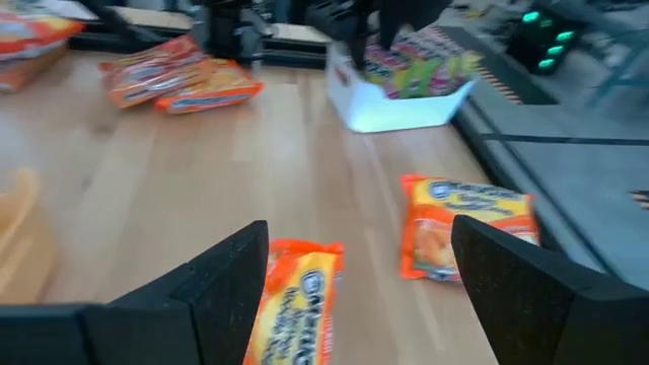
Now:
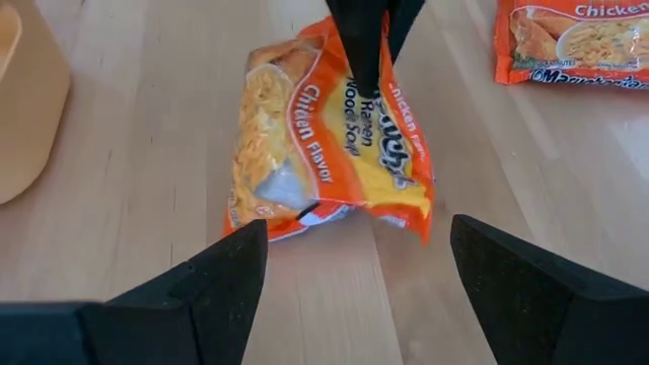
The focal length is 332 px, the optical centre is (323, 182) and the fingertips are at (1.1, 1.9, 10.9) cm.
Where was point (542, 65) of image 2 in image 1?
[434, 268]
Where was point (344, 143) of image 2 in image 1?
[261, 358]
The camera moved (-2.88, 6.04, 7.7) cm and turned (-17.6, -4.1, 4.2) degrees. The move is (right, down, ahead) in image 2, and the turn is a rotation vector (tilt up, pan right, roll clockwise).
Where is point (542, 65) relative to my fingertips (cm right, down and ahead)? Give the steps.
In image 1: (434, 268)
Lens distortion: small
Corrected for the turn = (434, 268) rotated by (17.6, 4.1, -4.2) degrees = (460, 156)
Shift in y = 156 - 65 = 91 px
Pixels from centre = 156 - 182 = -26 px
Depth = (focal length * move down - pixels from centre * move ahead) / shift = (332 * 6.04 - (-26) * 7.7) / 91 = (2005.28 - (-200.2)) / 91 = 2205.48 / 91 = 24.2 cm
Right of the camera ~ 16.1 cm
Down from the camera ~ -8.6 cm
From the fingertips = (right, down, depth) - fingertips = (16.1, -8.6, 24.2) - (1.1, 1.9, 10.9) = (15.0, -10.5, 13.3) cm
Is that point where the fingertips would close? no
